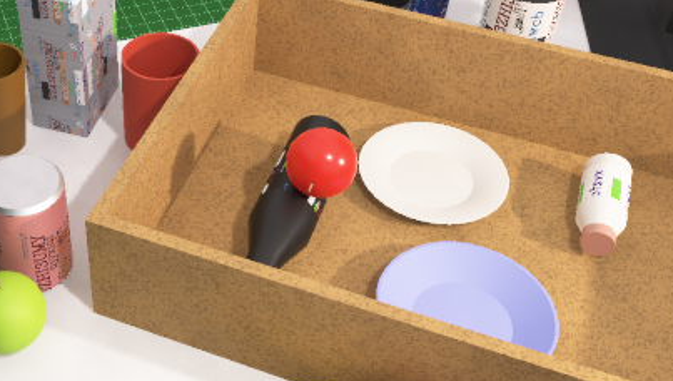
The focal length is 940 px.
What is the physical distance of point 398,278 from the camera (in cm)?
86.7

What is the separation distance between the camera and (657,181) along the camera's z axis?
1.030 meters

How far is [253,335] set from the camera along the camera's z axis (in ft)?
2.517

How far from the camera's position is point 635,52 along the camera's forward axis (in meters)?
1.182

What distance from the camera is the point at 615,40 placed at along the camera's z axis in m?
1.196

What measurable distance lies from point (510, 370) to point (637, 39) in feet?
2.080

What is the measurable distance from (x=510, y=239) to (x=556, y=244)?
0.144ft

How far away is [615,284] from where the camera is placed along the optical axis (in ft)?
3.010

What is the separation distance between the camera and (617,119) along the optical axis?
1005 mm

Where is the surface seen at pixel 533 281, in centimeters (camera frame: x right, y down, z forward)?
(17.3, 8.1, 87.8)

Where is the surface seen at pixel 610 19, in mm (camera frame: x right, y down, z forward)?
(334, -212, 1229)

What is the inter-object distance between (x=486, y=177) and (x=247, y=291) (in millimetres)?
348

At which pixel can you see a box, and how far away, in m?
(69,39), 0.890 m

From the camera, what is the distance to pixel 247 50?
104.0cm
